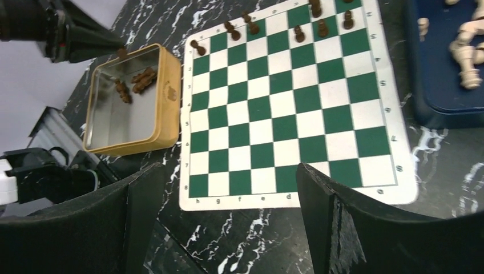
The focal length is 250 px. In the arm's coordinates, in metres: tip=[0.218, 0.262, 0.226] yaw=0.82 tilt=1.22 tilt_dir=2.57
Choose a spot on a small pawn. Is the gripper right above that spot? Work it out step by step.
Small pawn: at (323, 31)
Spot straight below the gripper: (304, 194)
Error right in the image ≈ 0.052 m
Error up in the image ≈ 0.232 m
Image right, in the arm's axes = (cos(yaw), sin(yaw)) = (cos(0.82), sin(0.82)) = (0.682, 0.731)
Image up, in the arm's axes = (-sin(yaw), cos(yaw)) = (-0.731, 0.682)
Move = error right · image right + error up · image up = 0.052 · (0.682, 0.731) + 0.232 · (-0.731, 0.682) = (-0.134, 0.196) m
Goal = tip + move = (0.218, 0.262) + (-0.134, 0.196) = (0.084, 0.458) m
Distance to move = √((-0.134)² + 0.196²) = 0.237 m
Lined up (within 0.02 m)? 0.237 ≥ 0.02, so no
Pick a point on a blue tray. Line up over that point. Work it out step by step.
Blue tray: at (463, 115)
Spot straight below the gripper: (304, 194)
Error right in the image ≈ 0.171 m
Error up in the image ≈ 0.064 m
Image right, in the arm's axes = (cos(yaw), sin(yaw)) = (cos(0.82), sin(0.82)) = (0.682, 0.731)
Image up, in the arm's axes = (-sin(yaw), cos(yaw)) = (-0.731, 0.682)
Move = error right · image right + error up · image up = 0.171 · (0.682, 0.731) + 0.064 · (-0.731, 0.682) = (0.070, 0.169) m
Goal = tip + move = (0.218, 0.262) + (0.070, 0.169) = (0.288, 0.431) m
Distance to move = √(0.070² + 0.169²) = 0.183 m
Already lined up (within 0.02 m)? 0.183 ≥ 0.02, so no
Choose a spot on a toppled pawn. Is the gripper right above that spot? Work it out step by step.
Toppled pawn: at (200, 49)
Spot straight below the gripper: (304, 194)
Error right in the image ≈ -0.163 m
Error up in the image ≈ 0.265 m
Image right, in the arm's axes = (cos(yaw), sin(yaw)) = (cos(0.82), sin(0.82)) = (0.682, 0.731)
Image up, in the arm's axes = (-sin(yaw), cos(yaw)) = (-0.731, 0.682)
Move = error right · image right + error up · image up = -0.163 · (0.682, 0.731) + 0.265 · (-0.731, 0.682) = (-0.305, 0.062) m
Goal = tip + move = (0.218, 0.262) + (-0.305, 0.062) = (-0.087, 0.324) m
Distance to move = √((-0.305)² + 0.062²) = 0.311 m
Lined up (within 0.02 m)? 0.311 ≥ 0.02, so no
